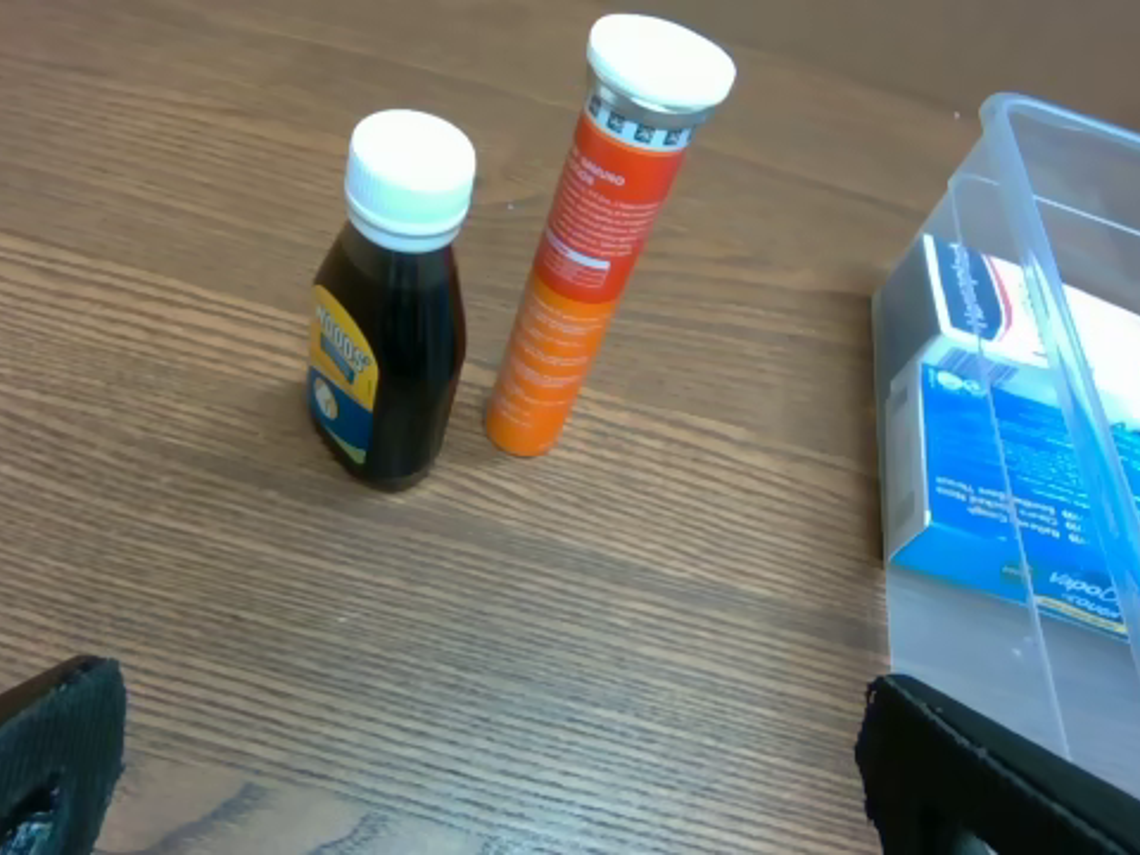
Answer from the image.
Say how far the orange tube located at (594,238) is from the white cap located at (409,176). Tell me briefly. Roughly 5.3 centimeters.
Looking at the white cap, how wide is it? Tell me briefly. The white cap: about 2.8 centimeters.
Report the depth value at the white cap. Tell me briefly. 17.2 centimeters from the camera.
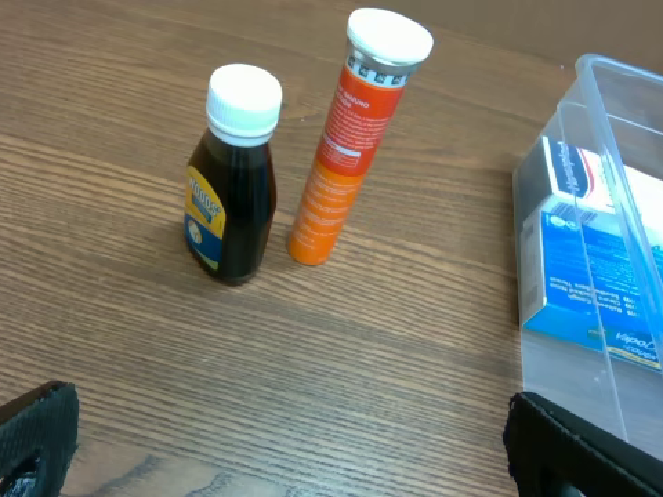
Looking at the dark bottle, how wide is it? Tell me briefly. The dark bottle: about 4.2 centimeters.
Report the depth value at the dark bottle. Tell me briefly. 19.6 centimeters from the camera.
